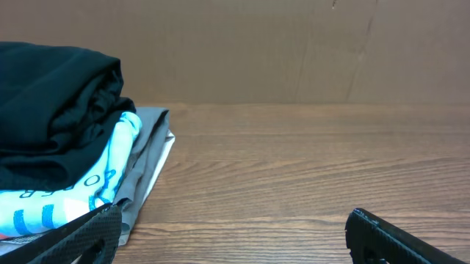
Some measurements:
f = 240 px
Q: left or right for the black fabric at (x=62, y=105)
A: left
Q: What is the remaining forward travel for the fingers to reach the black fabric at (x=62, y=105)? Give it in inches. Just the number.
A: 6.3
